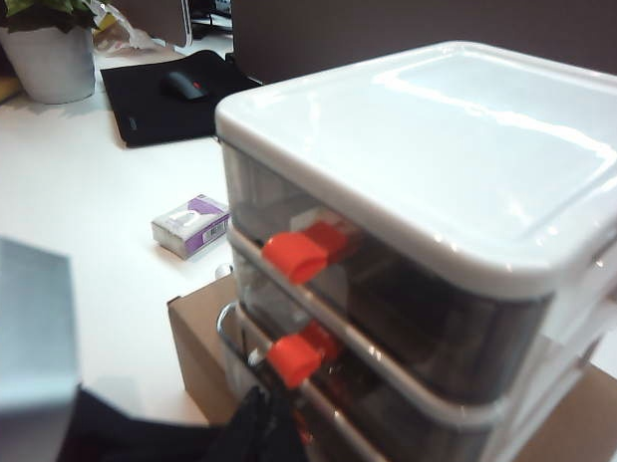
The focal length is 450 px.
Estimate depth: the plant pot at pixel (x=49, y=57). roughly 76.7 centimeters
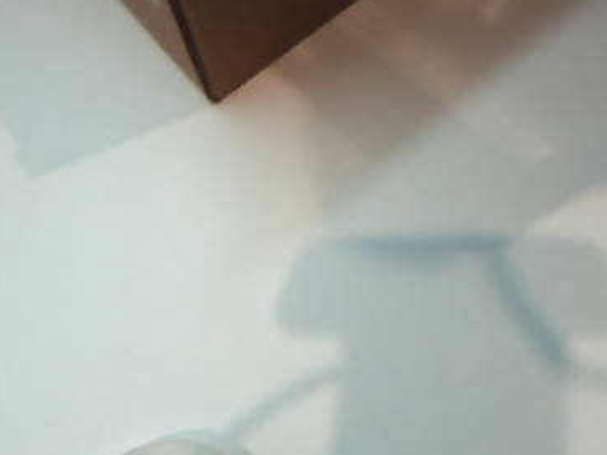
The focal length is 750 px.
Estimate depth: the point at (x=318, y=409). roughly 18.7 centimeters
